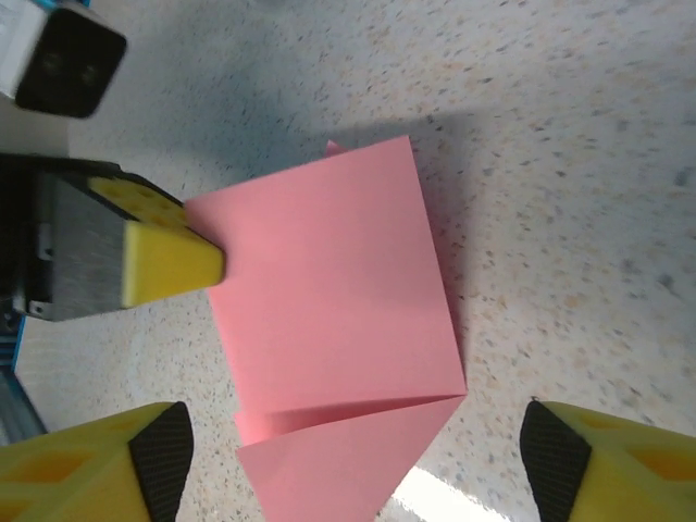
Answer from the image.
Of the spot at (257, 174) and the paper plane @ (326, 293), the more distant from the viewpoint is the spot at (257, 174).
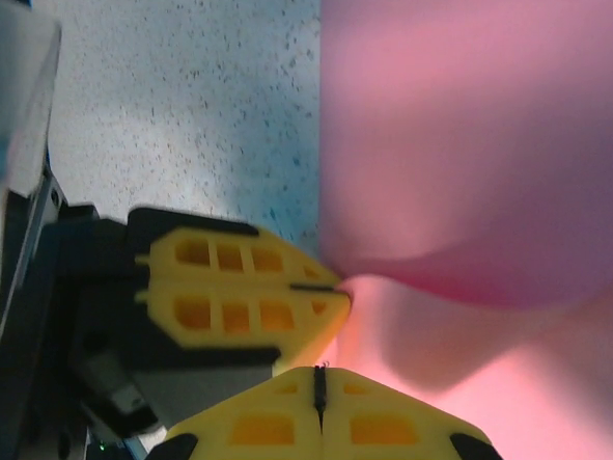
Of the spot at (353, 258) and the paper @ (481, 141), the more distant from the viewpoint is the spot at (353, 258).
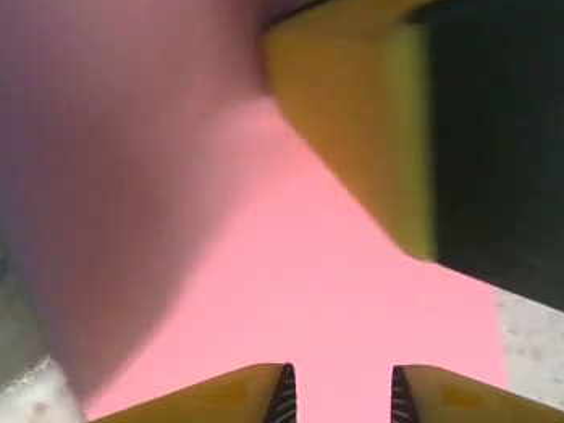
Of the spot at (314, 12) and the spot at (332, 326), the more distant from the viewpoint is the spot at (332, 326).
